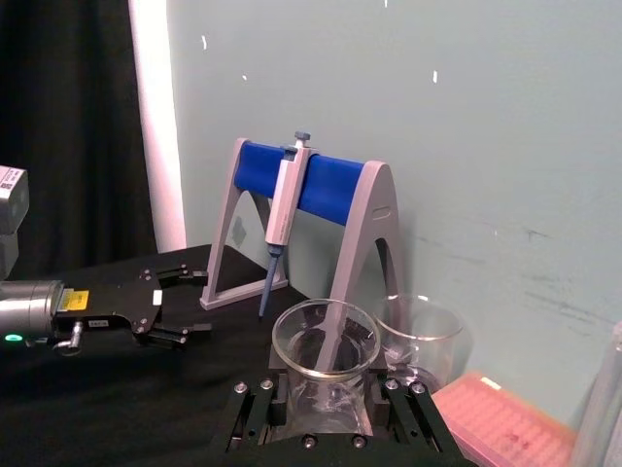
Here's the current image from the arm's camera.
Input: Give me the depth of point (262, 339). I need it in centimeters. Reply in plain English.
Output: In this image, the depth of point (262, 339) is roughly 55.9 cm.
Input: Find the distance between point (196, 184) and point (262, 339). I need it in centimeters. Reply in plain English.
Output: The distance of point (196, 184) from point (262, 339) is about 58.7 cm.
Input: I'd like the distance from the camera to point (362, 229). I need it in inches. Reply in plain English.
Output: Point (362, 229) has a depth from the camera of 15.3 in.
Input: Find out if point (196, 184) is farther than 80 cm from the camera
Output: Yes
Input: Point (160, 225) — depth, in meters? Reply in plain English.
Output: Point (160, 225) sits 1.091 m from the camera.
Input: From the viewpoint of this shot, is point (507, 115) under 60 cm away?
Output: Yes
